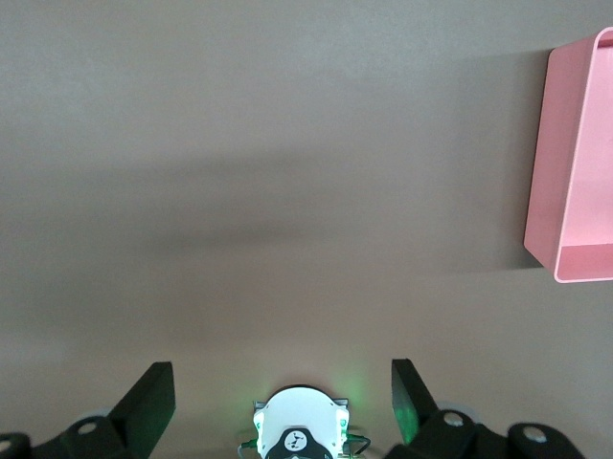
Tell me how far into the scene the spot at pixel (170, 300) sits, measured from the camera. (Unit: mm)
Its depth is about 647 mm.
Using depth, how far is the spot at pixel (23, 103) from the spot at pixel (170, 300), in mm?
372 mm or so.
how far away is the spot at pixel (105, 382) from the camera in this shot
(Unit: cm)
Estimated at 71.2 cm.
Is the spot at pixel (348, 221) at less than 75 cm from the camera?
Yep.
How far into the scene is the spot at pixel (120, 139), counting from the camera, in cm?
I'd say 55.2 cm.
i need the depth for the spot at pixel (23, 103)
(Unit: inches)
Its depth is about 21.1 in.
